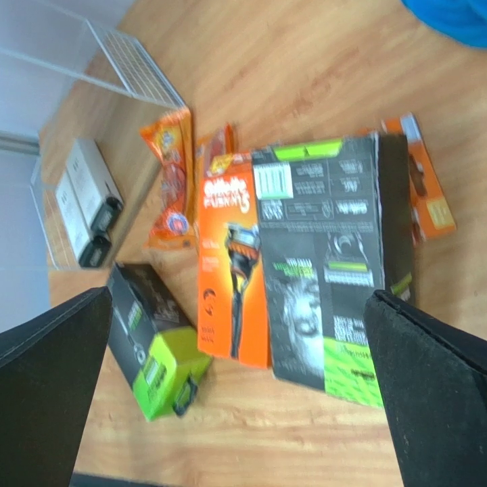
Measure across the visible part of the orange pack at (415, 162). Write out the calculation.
Physical size ≈ 10.0 cm
Edges: (402, 116), (436, 237)
Size in pixels = √((436 - 402)² + (237 - 116)²) = 126 px
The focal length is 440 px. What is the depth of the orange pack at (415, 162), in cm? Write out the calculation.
Depth = focal length · physical size / size in pixels = 440 · 10.0 / 126 = 34.9 cm
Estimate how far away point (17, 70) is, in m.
0.803
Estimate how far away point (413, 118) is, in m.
0.338
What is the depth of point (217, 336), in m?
0.428
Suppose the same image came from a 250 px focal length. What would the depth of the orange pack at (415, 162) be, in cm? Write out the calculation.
Depth = focal length · physical size / size in pixels = 250 · 10.0 / 126 = 19.8 cm
